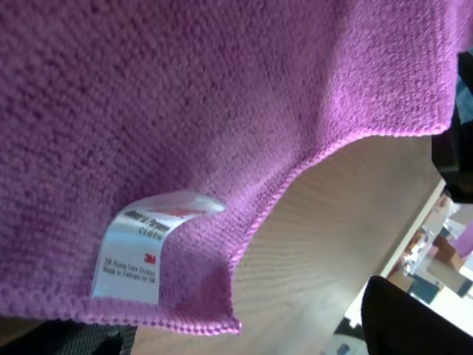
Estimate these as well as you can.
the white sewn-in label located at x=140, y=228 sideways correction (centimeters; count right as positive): -2.6
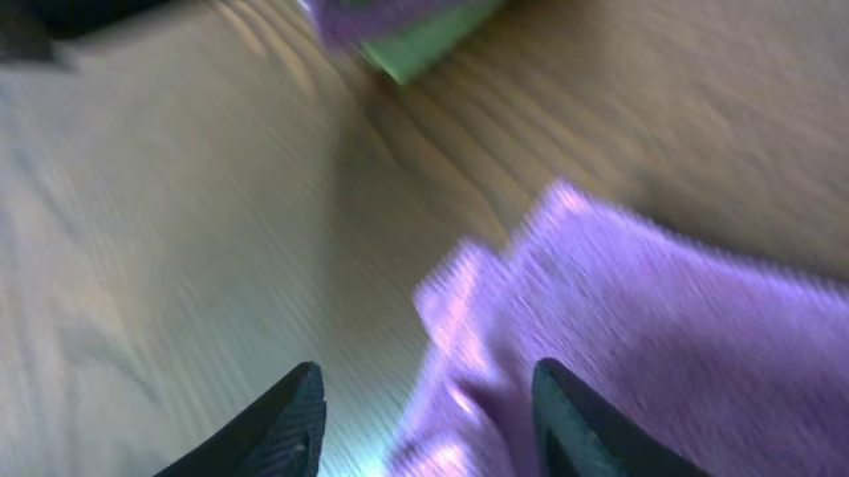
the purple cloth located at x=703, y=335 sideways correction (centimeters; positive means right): 9.9
